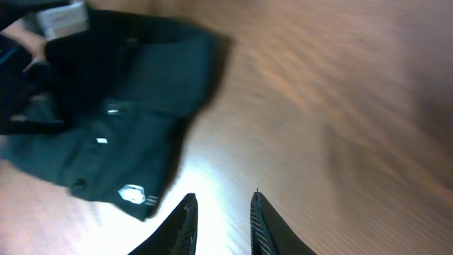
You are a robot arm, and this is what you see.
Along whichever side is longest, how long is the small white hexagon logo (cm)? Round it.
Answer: 3 cm
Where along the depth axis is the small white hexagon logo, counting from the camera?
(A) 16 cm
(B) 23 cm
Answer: B
